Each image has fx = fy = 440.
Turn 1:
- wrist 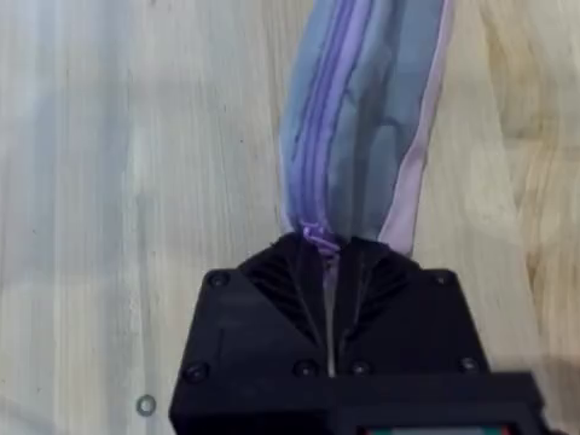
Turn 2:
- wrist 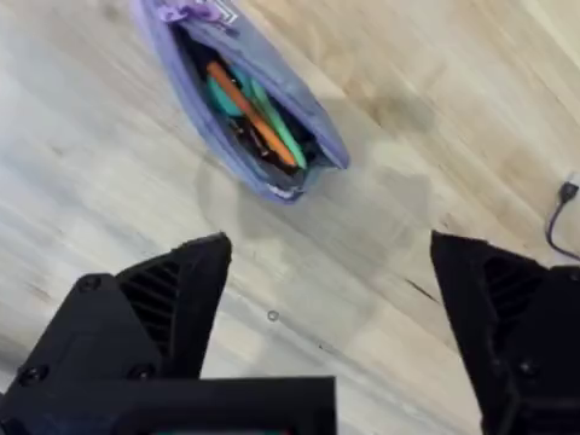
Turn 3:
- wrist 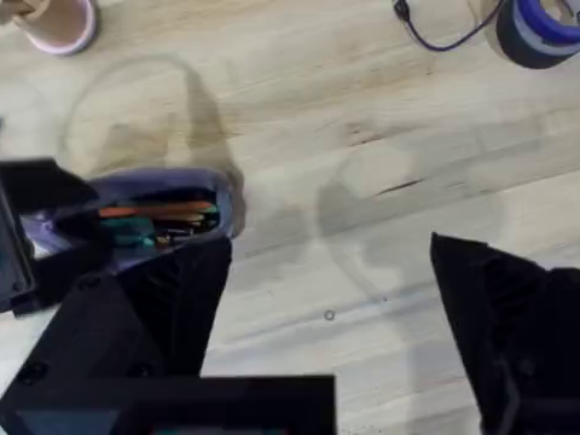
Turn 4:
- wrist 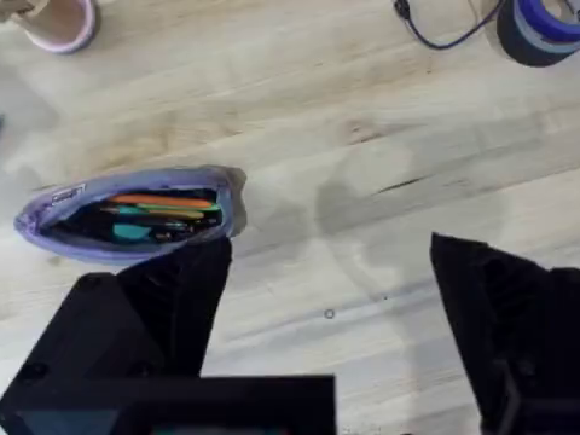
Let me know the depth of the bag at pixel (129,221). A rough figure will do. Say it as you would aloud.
four hundred seventy-nine millimetres
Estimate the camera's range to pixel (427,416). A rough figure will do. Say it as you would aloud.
four hundred ninety-six millimetres
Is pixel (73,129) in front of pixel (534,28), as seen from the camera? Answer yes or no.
no
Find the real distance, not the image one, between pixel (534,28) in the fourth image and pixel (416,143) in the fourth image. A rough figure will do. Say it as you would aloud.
one hundred fifty-nine millimetres
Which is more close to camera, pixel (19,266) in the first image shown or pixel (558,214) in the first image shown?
pixel (558,214) in the first image shown
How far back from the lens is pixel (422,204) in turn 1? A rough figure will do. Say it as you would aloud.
two hundred fifty-two millimetres
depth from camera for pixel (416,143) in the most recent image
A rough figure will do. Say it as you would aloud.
four hundred eighty-four millimetres
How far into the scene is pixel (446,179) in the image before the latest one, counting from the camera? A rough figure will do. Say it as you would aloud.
four hundred eighty-two millimetres
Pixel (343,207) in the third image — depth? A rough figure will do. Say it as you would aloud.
four hundred ninety-seven millimetres
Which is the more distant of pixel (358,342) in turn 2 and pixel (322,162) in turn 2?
pixel (358,342) in turn 2
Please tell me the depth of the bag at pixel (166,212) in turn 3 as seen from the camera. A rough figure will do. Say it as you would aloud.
four hundred seventy-five millimetres
